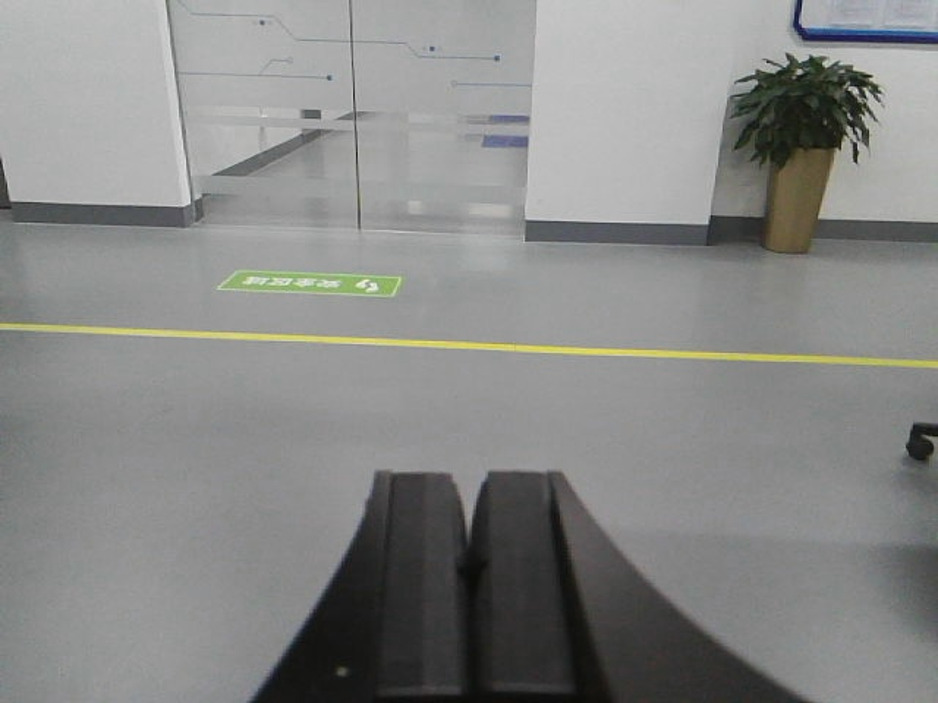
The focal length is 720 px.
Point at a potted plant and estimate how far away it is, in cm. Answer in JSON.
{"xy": [809, 106], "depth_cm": 331.5}
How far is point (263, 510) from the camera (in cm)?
163.4
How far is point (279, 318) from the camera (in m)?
2.74
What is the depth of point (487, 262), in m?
3.46
